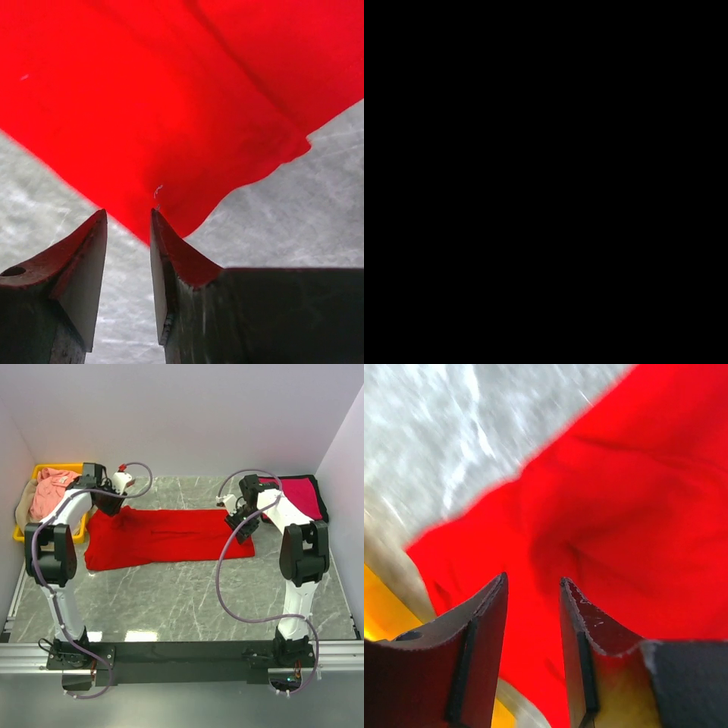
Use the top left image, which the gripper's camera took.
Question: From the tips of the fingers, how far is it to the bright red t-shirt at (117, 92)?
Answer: Straight-line range from the fingertips to the bright red t-shirt at (117, 92): 6.7cm.

